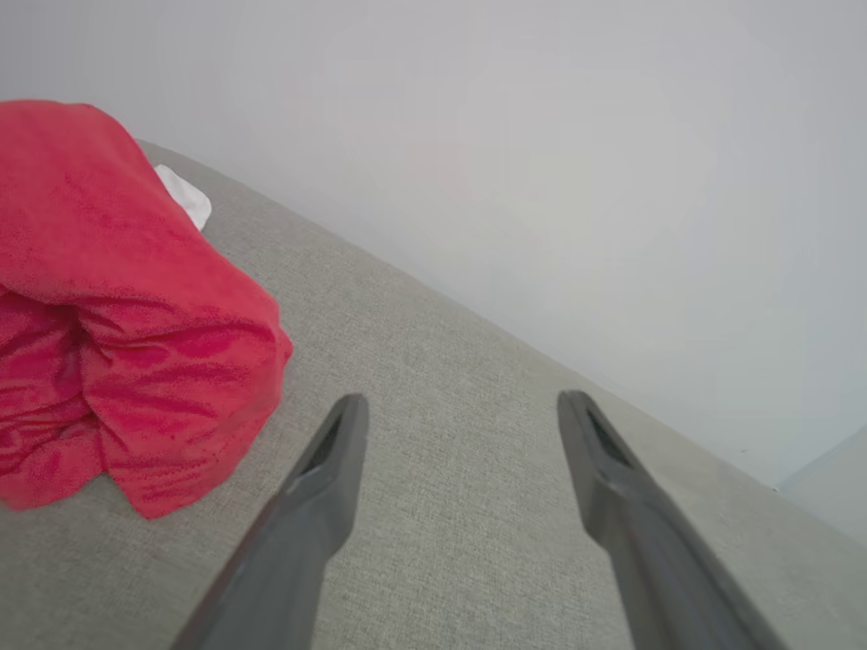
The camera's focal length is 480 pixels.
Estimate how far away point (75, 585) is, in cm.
16.0
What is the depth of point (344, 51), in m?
0.48
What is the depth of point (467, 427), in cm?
30.9
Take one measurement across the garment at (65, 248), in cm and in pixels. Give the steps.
Actual size: about 14.3 cm
Edge pixels: (46, 503), (77, 104)
Size in the image = sqrt((77 - 46)^2 + (503 - 104)^2) = 400 px
